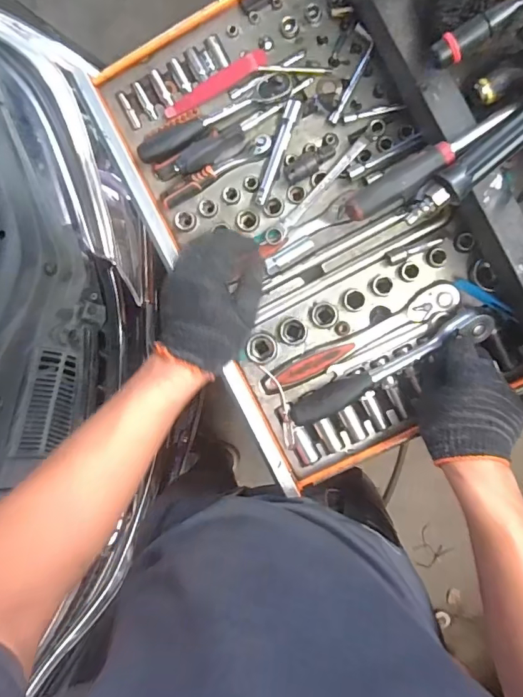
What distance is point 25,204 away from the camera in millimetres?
764

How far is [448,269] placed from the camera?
56.1cm

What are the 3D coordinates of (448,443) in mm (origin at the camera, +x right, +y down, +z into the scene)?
(186, 95, 466)

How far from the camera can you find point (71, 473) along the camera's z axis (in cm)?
39.6

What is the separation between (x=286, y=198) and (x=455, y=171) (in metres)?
0.203

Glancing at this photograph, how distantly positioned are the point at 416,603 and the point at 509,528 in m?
0.113

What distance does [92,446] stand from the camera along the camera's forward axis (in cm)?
40.7

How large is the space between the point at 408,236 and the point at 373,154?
10.6 cm

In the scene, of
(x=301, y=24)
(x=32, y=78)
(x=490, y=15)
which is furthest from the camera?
(x=32, y=78)

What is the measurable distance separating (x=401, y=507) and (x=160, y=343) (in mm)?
1279

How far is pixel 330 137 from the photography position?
1.832 feet

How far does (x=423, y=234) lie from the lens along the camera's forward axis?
559mm

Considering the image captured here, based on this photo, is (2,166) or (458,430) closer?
(458,430)

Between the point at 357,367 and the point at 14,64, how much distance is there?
715 millimetres

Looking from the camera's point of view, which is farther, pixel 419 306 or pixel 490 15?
pixel 419 306

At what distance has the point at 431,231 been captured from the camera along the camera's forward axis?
21.91 inches

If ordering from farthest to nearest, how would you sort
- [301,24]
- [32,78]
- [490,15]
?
[32,78] → [301,24] → [490,15]

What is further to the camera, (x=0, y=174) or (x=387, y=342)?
(x=0, y=174)

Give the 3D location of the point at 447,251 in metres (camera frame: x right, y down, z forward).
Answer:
(0.223, -0.116, 0.558)

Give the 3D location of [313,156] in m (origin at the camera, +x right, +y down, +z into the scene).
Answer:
(0.061, -0.223, 0.543)

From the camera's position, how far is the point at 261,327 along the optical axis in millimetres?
575

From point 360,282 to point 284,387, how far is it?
0.157 m

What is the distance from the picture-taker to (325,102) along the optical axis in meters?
0.541
